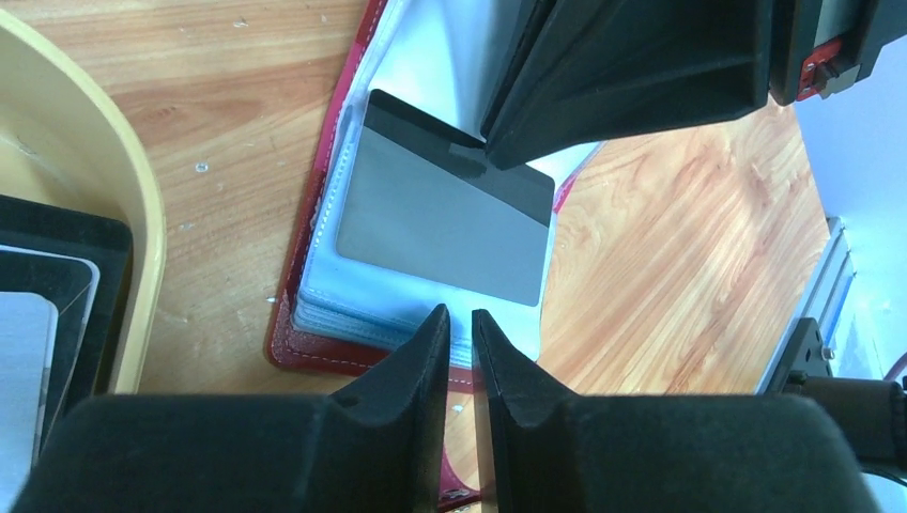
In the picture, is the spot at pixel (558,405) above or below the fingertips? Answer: below
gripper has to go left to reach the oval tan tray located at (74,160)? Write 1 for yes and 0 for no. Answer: 1
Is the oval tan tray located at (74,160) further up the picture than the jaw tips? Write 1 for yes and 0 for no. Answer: 1
